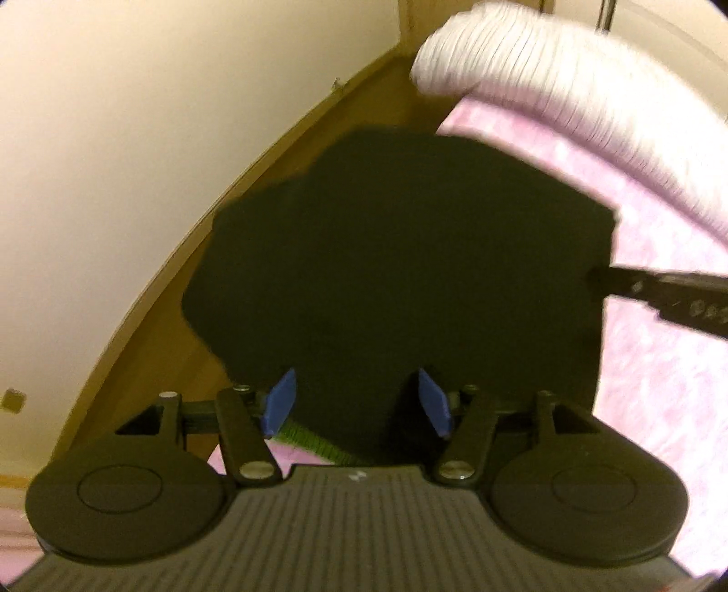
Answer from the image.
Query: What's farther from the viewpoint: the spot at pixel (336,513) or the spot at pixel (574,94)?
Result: the spot at pixel (574,94)
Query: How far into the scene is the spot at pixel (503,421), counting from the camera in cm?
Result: about 8.5 cm
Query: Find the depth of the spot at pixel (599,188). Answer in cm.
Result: about 45.3 cm
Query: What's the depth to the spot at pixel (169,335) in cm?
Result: about 131.0 cm
